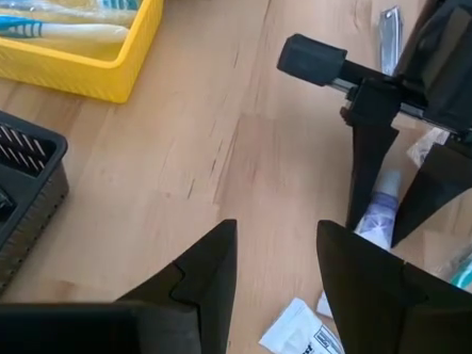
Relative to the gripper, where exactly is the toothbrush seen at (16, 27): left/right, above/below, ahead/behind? Move 14.9 cm left, 7.1 cm up and 12.6 cm forward.
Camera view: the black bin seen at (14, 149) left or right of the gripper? Left, as far as I can tell.
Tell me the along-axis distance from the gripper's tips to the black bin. Still 9.3 cm.
